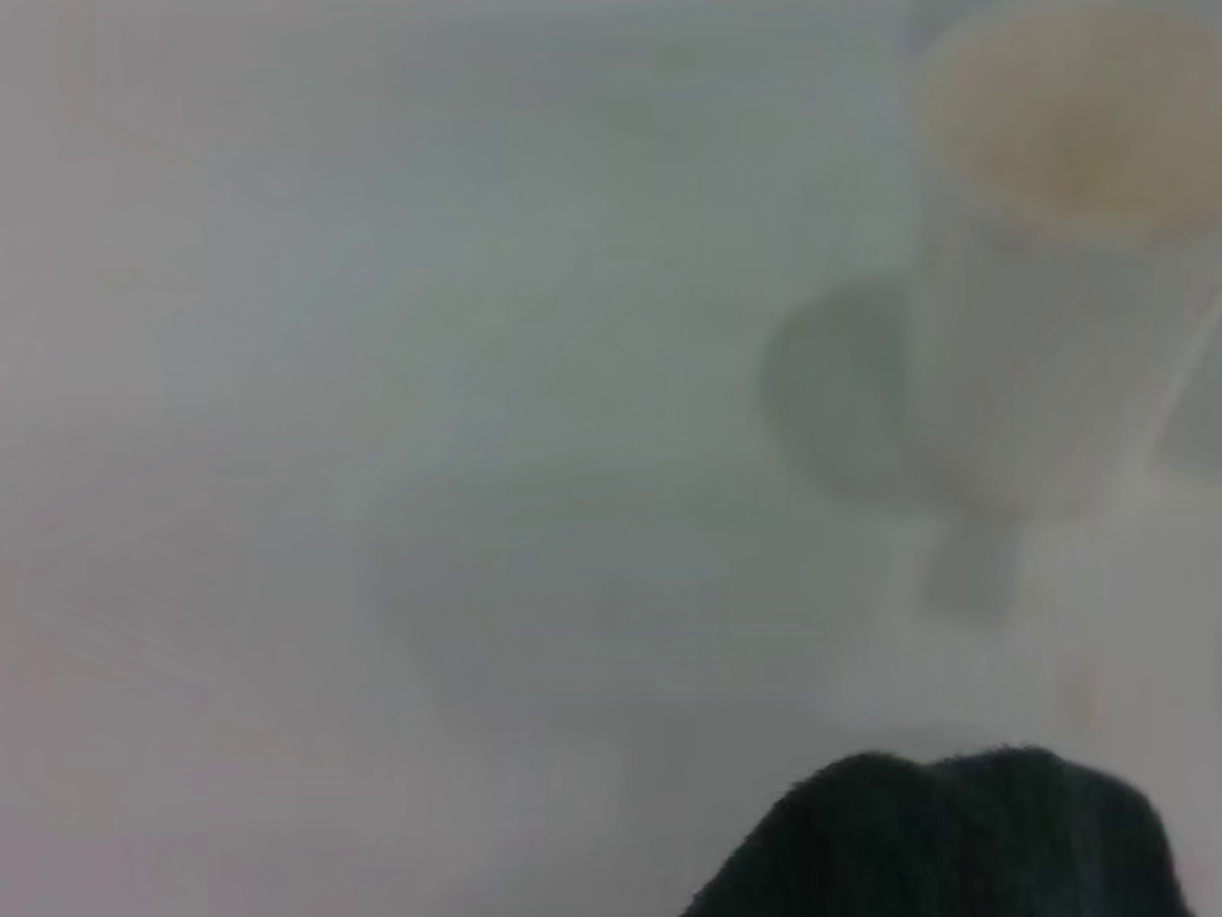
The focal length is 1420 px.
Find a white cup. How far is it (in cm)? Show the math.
Pixel: (1108, 141)
Opposite edges: (926, 460), (1170, 8)
Span in pixels = sqrt((1170 - 926)^2 + (460 - 8)^2) = 514 px
Physical span: about 10.3 cm
Depth = focal length * physical span / span in pixels = 1420 * 10.3 / 514 = 28.5 cm
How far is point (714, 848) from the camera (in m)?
0.247
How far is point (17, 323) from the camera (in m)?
0.342
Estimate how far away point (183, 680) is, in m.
0.272
